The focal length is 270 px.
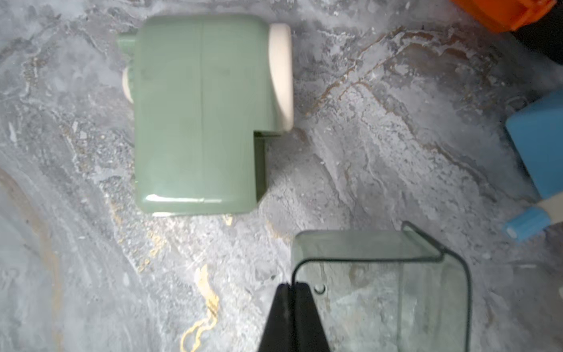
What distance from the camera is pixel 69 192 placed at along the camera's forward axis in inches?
6.44

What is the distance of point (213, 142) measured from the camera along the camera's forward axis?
104 millimetres

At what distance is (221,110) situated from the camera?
0.337 ft

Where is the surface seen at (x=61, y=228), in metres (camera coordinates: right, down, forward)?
(-0.126, 0.027, 0.165)

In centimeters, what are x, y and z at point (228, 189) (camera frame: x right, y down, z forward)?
(-2.0, 0.4, 10.5)

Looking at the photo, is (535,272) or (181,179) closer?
(181,179)

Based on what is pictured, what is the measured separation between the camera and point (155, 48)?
10.2 cm

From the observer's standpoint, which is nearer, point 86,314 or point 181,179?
point 181,179

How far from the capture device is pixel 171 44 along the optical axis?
10.2cm

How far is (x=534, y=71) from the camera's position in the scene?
153 millimetres

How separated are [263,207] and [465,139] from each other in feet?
0.423

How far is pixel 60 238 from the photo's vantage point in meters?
0.165

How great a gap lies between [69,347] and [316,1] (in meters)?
0.236

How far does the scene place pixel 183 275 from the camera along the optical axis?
16.5cm

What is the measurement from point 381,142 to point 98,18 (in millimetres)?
181

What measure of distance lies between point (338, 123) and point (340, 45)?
0.044 meters

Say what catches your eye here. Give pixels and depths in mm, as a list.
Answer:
- green pencil sharpener (199, 112): 103 mm
